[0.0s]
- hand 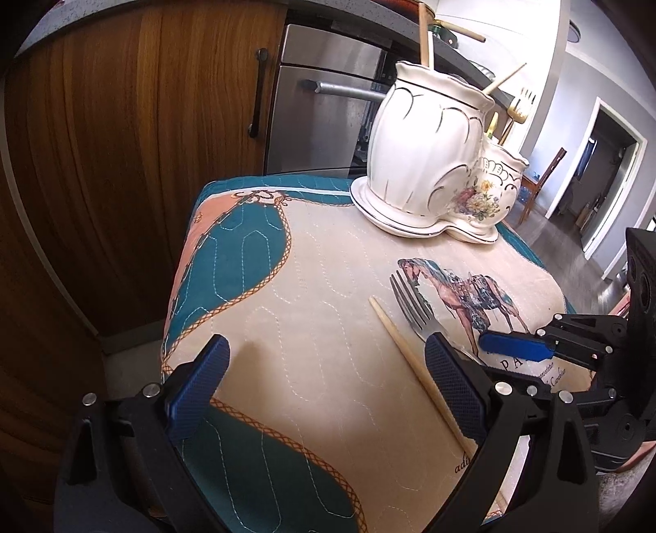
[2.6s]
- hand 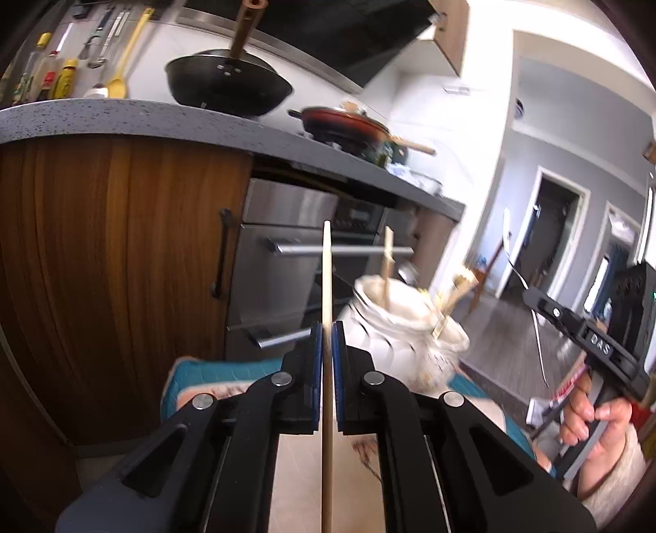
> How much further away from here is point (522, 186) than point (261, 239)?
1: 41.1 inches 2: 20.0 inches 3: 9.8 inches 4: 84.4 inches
4
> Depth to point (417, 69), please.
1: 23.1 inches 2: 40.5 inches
2
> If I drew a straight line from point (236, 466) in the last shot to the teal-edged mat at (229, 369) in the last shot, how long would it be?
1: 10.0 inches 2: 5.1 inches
1
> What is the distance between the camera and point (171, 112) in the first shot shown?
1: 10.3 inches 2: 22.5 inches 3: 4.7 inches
1
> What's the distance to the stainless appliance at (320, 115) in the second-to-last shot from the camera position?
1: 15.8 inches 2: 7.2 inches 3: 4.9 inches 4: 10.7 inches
1
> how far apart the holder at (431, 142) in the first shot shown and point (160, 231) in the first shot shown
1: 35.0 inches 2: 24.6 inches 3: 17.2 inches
3
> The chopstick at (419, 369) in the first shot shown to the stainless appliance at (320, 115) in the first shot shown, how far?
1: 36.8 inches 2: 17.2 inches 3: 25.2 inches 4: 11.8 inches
2
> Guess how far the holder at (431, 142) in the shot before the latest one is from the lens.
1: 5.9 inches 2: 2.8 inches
1
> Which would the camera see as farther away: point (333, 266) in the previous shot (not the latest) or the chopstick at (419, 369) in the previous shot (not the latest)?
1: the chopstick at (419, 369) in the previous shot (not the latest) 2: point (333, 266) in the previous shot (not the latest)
2
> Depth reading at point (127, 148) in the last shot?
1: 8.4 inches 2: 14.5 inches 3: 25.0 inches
1
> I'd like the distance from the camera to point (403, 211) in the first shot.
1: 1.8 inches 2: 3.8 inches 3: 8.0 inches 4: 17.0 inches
3
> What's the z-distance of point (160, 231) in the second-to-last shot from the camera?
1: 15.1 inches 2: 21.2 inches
1
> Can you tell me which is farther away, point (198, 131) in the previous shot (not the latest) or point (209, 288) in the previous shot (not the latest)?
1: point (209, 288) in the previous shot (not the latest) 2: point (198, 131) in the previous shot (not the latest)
2
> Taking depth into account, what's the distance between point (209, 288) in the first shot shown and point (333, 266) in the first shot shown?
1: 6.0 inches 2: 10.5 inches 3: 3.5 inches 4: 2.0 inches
3
